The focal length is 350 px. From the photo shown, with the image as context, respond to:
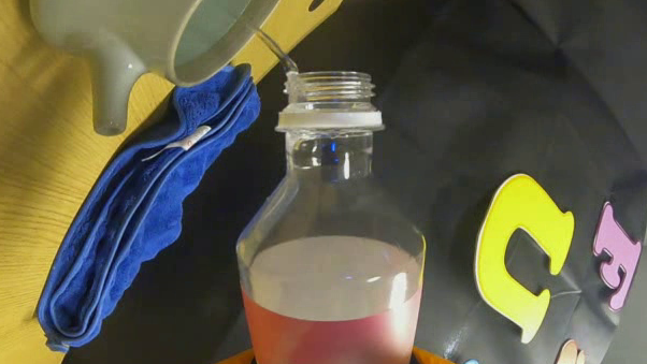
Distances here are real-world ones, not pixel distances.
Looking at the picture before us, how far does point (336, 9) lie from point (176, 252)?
49.8 centimetres

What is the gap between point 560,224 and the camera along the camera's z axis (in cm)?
59.4

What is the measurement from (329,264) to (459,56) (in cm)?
55.5

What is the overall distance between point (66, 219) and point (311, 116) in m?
0.219

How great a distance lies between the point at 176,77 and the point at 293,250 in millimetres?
67

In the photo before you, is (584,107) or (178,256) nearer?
(178,256)

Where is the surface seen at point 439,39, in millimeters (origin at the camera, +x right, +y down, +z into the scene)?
(190, -274, 514)

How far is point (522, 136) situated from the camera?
0.552 m

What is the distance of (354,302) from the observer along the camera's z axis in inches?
3.38

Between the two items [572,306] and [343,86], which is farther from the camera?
[572,306]

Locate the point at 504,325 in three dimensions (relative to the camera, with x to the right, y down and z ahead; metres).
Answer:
(0.398, 0.352, 0.626)

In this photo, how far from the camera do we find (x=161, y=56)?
75 mm

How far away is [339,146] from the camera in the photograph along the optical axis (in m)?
0.097

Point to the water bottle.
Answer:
[332,282]

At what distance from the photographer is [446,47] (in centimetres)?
51.6

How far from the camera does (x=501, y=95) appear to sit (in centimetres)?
53.2

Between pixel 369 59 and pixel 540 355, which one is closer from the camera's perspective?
pixel 369 59

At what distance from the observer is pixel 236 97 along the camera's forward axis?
0.326 meters
